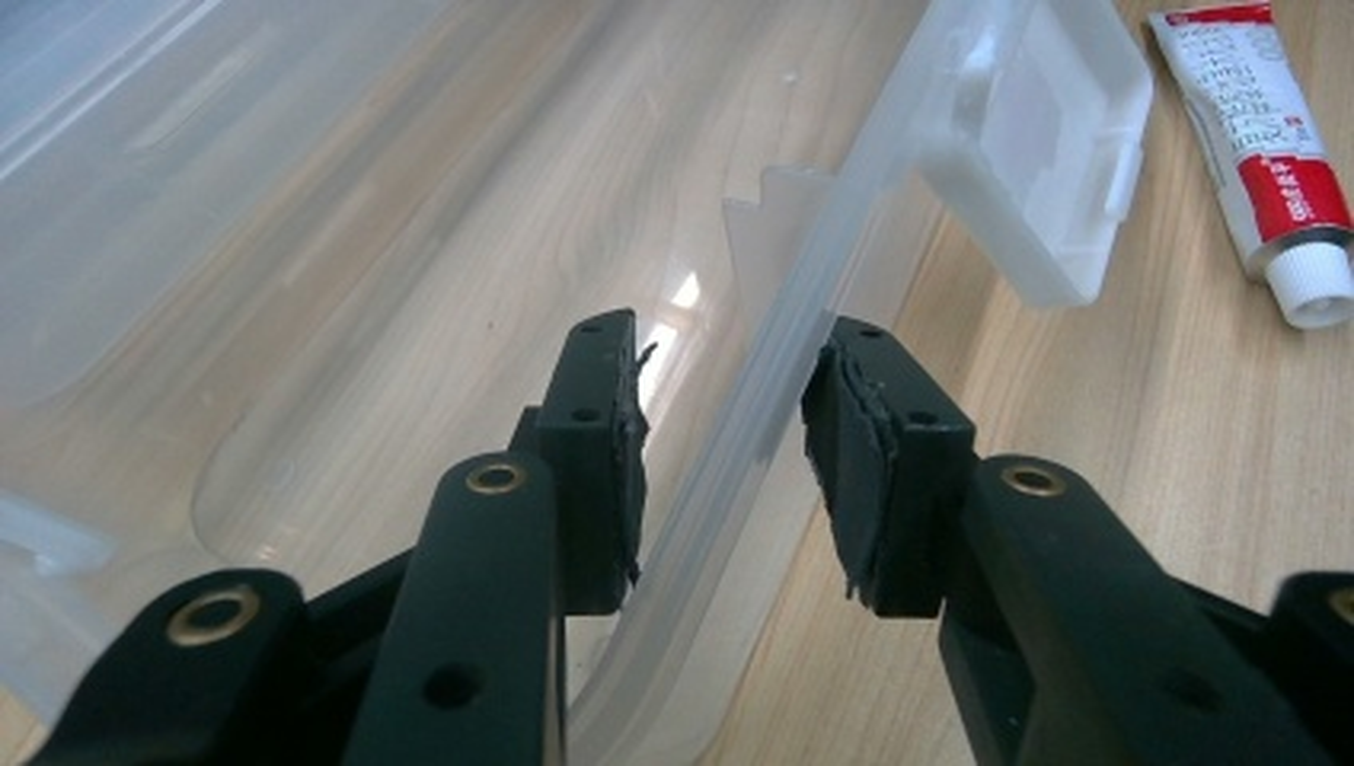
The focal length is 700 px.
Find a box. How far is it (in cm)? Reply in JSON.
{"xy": [340, 189], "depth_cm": 26.9}
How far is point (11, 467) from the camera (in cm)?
23.0
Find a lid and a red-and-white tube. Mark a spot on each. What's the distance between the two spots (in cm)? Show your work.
Lid: at (1310, 276), depth ≈ 16.6 cm
Red-and-white tube: at (1282, 199), depth ≈ 17.5 cm
Gap across the image ≈ 2.1 cm
Depth gap = 17.5 - 16.6 = 0.9 cm
Straight-line distance = √(gap across the image² + depth gap²) = √(2.1² + 0.9²) = 2.3 cm
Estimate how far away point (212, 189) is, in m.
0.282
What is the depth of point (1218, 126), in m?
0.199
